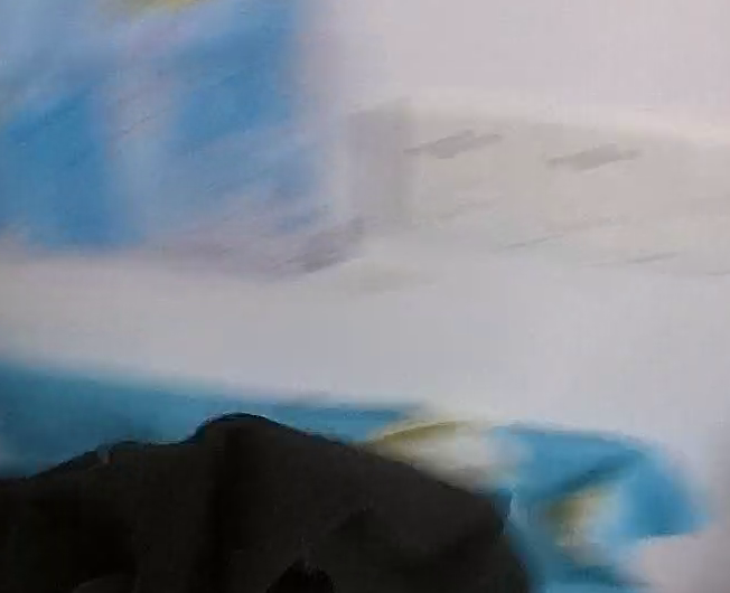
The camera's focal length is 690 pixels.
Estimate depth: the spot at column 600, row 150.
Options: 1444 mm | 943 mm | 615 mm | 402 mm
402 mm
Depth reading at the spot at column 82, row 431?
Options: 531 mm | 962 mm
531 mm
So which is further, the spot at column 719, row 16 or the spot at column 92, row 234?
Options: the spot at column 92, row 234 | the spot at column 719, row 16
the spot at column 92, row 234
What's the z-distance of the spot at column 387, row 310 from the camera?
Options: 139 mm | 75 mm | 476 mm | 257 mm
476 mm
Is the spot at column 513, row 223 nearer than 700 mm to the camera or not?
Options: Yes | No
Yes
